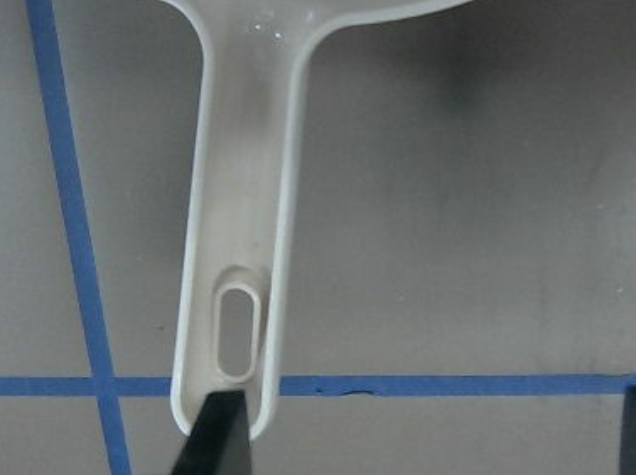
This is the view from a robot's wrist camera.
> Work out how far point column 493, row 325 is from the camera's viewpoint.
Roughly 32.2 cm.
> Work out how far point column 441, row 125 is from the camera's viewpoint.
Roughly 29.5 cm.
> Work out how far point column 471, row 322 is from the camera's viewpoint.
Roughly 32.2 cm.
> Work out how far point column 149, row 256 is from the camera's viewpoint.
Roughly 32.9 cm.
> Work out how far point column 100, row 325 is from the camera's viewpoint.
Roughly 34.4 cm.
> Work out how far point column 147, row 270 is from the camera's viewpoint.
Roughly 33.2 cm.
